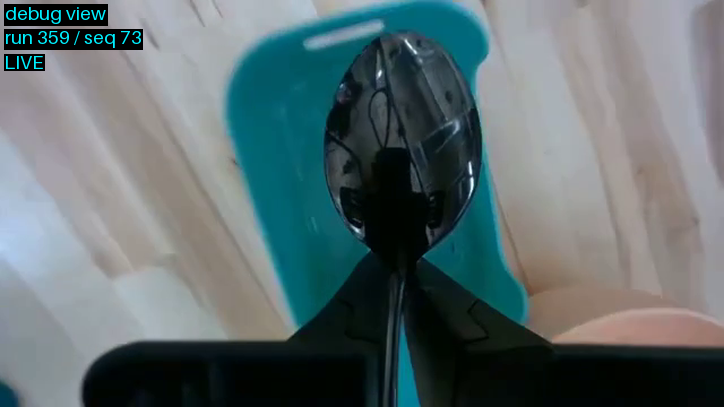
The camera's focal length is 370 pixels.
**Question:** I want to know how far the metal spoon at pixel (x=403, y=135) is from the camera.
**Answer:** roughly 8.6 centimetres

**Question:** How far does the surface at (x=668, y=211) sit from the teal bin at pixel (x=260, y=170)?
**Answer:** roughly 23.9 centimetres

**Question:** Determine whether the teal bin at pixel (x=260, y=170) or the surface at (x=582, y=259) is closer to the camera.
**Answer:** the teal bin at pixel (x=260, y=170)

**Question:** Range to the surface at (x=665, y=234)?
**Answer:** roughly 22.5 centimetres

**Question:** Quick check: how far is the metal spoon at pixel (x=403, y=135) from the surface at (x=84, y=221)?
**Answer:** roughly 20.8 centimetres

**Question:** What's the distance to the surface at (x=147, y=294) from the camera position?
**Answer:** roughly 22.0 centimetres

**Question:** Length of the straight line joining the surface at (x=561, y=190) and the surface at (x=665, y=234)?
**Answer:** roughly 7.6 centimetres

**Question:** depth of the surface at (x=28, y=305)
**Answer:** roughly 21.8 centimetres

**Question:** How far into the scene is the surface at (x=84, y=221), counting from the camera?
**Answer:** roughly 20.7 centimetres

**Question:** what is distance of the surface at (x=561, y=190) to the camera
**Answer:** roughly 21.5 centimetres

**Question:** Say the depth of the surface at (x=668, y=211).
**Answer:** roughly 22.2 centimetres

